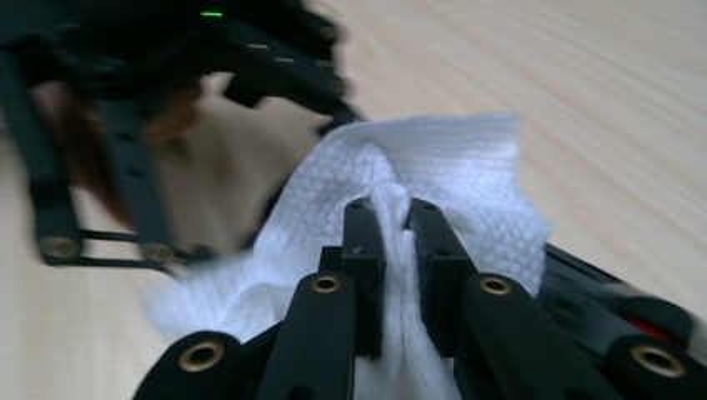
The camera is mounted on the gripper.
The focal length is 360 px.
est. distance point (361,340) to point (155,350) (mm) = 93
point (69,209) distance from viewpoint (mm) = 98
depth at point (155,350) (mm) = 130
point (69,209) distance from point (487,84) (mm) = 213
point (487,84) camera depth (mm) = 219
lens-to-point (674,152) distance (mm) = 179
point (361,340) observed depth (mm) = 77
